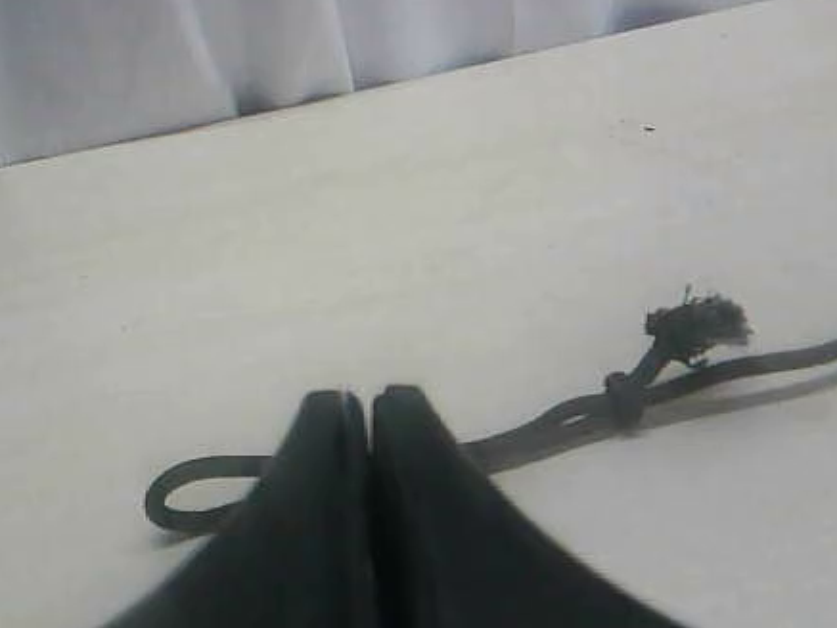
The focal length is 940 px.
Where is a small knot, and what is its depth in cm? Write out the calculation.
Location: (625, 395)
Endpoints: (625, 374), (625, 427)
Size in the image = 427 - 374 = 53 px
Real size ~ 2.2 cm
Distance = focal length * real size / size in the image = 940 * 2.2 / 53 = 39.0 cm
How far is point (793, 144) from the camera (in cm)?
51.0
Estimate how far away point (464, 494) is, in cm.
8.6
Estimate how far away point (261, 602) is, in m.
0.07
